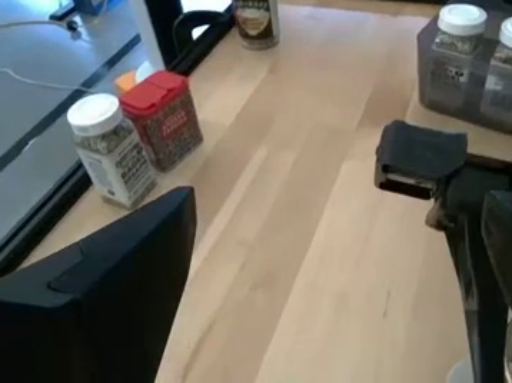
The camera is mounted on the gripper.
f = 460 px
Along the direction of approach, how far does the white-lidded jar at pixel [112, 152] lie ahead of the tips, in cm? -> 27.9
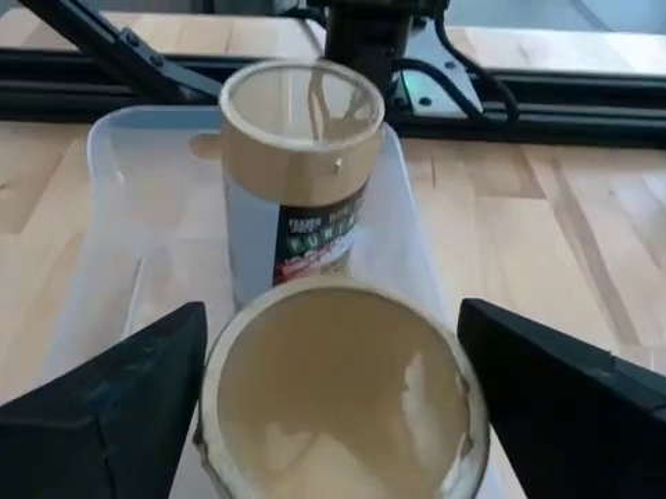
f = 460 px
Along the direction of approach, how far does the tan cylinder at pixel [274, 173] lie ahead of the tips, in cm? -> 6.3
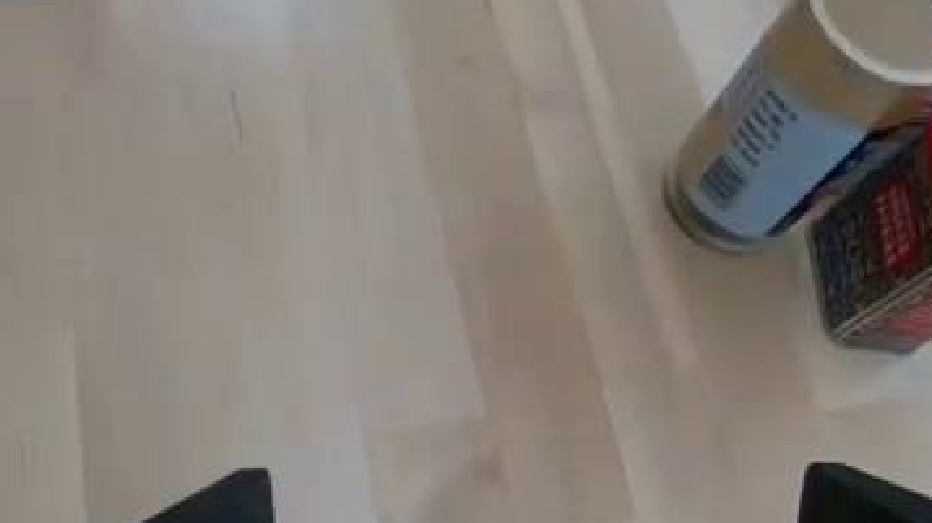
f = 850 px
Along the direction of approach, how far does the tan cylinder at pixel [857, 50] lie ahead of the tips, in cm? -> 19.6
